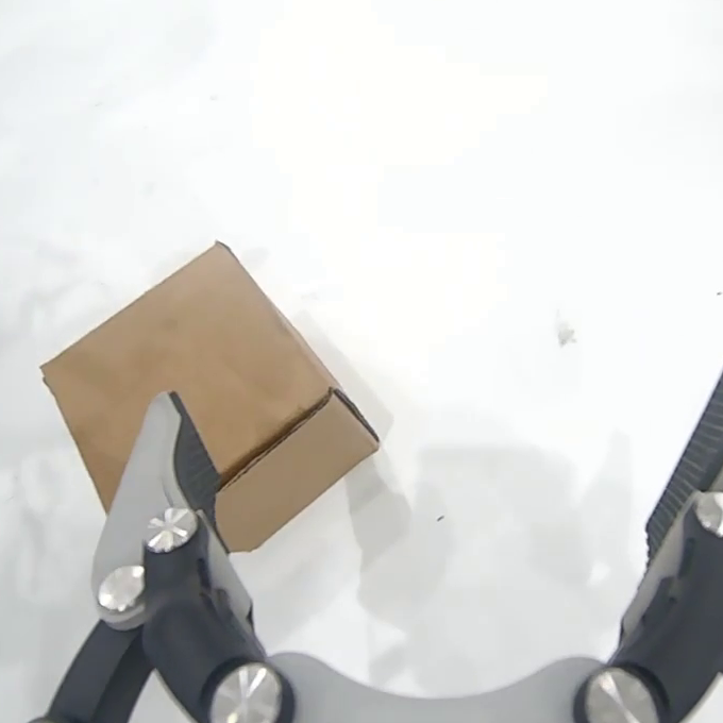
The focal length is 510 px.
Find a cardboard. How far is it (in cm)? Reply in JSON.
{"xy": [276, 426], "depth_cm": 16.0}
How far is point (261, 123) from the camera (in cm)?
31.7
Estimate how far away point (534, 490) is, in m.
0.23
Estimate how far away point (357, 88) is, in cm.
32.0
